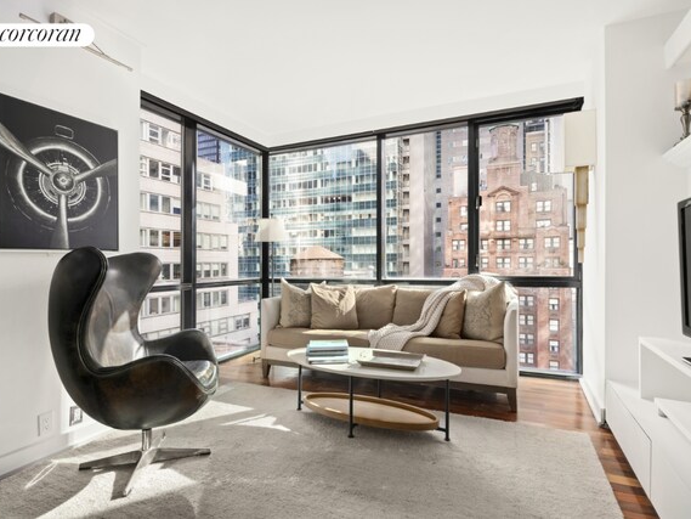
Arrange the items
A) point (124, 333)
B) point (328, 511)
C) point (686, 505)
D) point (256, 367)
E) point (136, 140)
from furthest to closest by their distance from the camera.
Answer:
point (256, 367) → point (136, 140) → point (124, 333) → point (328, 511) → point (686, 505)

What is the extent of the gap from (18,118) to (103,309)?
3.64ft

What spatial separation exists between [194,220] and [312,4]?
7.74 feet

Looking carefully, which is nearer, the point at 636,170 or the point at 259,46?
the point at 636,170

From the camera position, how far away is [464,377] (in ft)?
10.1

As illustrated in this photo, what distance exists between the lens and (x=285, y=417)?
2797mm

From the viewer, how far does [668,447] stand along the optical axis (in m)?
1.63

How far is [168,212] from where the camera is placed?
3840 mm

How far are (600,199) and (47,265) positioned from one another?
3.55m

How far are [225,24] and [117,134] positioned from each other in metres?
1.03

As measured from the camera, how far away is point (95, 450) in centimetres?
236

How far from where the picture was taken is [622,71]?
8.52 feet

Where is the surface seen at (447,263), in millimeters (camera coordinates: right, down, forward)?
(1074, 39, 4259)

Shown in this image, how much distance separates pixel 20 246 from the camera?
7.18ft

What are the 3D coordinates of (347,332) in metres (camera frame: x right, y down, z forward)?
(0.02, 0.65, 3.64)

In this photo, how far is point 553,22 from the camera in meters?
2.69

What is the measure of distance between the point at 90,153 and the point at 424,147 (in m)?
3.13

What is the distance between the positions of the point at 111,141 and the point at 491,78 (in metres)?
3.03

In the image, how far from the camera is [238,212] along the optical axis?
4.81 metres

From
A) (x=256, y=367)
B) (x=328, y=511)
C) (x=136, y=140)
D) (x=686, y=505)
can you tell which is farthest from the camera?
(x=256, y=367)

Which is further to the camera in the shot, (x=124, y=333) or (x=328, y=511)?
(x=124, y=333)

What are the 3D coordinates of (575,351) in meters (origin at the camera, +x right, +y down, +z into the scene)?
(2.16, 0.87, 3.79)

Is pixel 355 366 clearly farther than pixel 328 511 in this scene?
Yes
